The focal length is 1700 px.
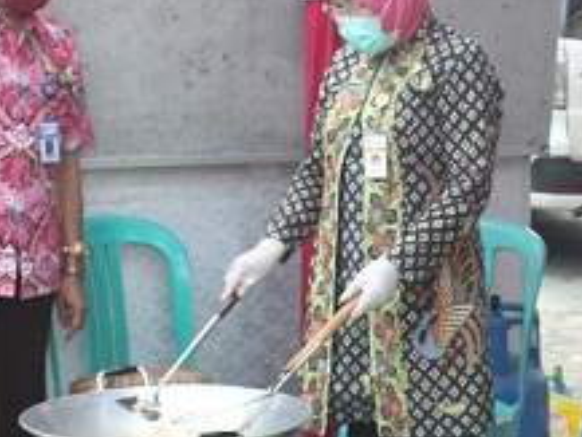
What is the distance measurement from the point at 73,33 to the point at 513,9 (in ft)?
4.51

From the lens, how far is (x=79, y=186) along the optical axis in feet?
15.3

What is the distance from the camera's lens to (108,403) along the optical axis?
150 inches

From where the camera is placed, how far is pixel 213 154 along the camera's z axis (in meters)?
5.12

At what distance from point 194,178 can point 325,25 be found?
0.73m

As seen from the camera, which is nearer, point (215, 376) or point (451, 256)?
point (451, 256)

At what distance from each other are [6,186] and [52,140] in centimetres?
17

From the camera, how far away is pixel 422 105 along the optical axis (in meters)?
3.83

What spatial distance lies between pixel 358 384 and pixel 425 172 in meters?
0.51

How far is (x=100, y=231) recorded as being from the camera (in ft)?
16.5

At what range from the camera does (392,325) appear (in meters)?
3.88

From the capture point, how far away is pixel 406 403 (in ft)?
12.8

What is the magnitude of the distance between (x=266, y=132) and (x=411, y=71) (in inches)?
52.7

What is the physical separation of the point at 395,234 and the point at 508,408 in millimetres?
1098

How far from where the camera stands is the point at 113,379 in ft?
14.0

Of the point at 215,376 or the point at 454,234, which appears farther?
the point at 215,376

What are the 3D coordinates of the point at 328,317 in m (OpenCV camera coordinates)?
(0.09, 0.23, 3.96)

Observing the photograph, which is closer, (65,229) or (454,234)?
(454,234)

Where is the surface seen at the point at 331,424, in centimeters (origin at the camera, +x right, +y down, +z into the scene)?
(10, 49, 408)

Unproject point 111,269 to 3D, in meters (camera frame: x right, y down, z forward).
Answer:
(-0.51, 0.14, 5.00)

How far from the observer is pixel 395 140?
12.6 ft
